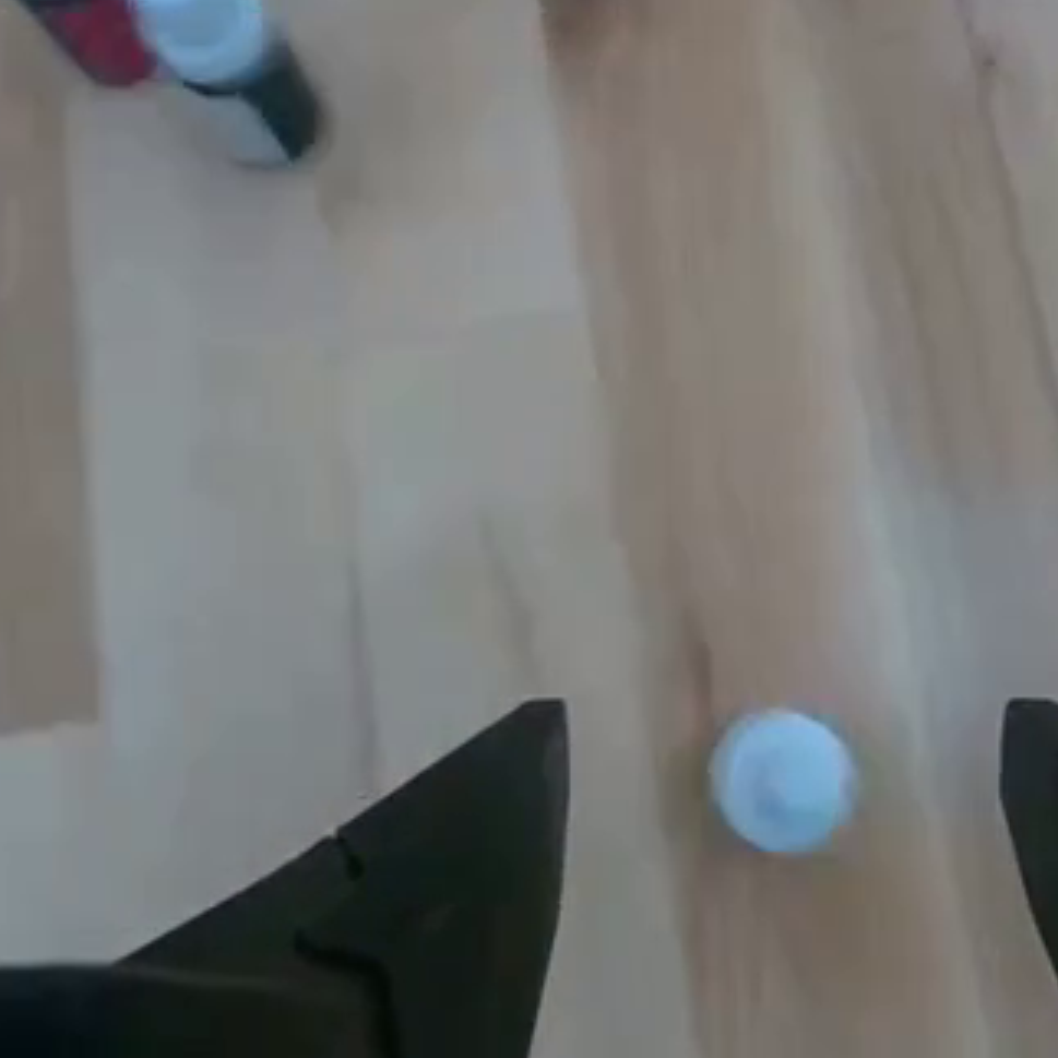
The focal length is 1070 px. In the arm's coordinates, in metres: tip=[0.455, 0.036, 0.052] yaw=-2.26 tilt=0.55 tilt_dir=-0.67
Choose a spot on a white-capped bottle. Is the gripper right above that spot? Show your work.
White-capped bottle: pixel (777, 777)
Where the gripper would land: (768, 740)
Gap right in the picture ≈ 0.001 m
Gap up in the picture ≈ -0.004 m
Picture right, in the arm's axes = (cos(yaw), sin(yaw)) = (cos(-2.26), sin(-2.26)) = (-0.636, -0.772)
Picture up, in the arm's axes = (-sin(yaw), cos(yaw)) = (0.772, -0.636)
Move = gap right × picture right + gap up × picture up = 0.001 × (-0.636, -0.772) + (-0.004) × (0.772, -0.636) = (-0.004, 0.002) m
Target = tip + move = (0.455, 0.036) + (-0.004, 0.002) = (0.451, 0.038) m
Distance to move = √((-0.004)² + 0.002²) = 0.004 m
Lined up (within 0.02 m)? 0.004 < 0.02, so yes
